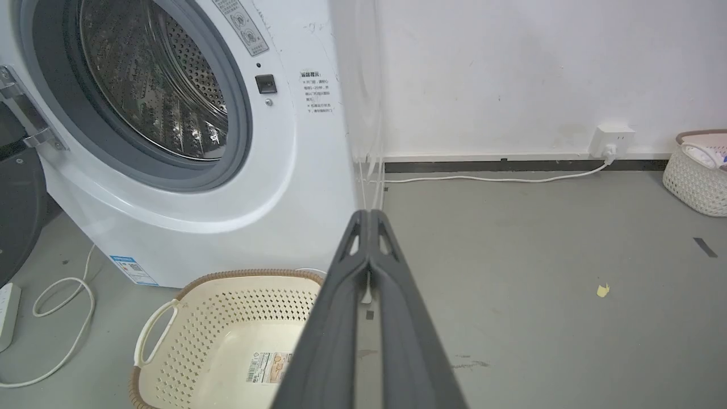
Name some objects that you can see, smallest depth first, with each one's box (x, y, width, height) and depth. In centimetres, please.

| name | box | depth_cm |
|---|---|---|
| beige plastic laundry basket | [129, 270, 194, 139] | 57.9 |
| white washing machine | [0, 0, 383, 287] | 60.7 |
| white wall socket | [588, 124, 47, 34] | 78.8 |
| white power cord | [385, 145, 231, 38] | 80.6 |

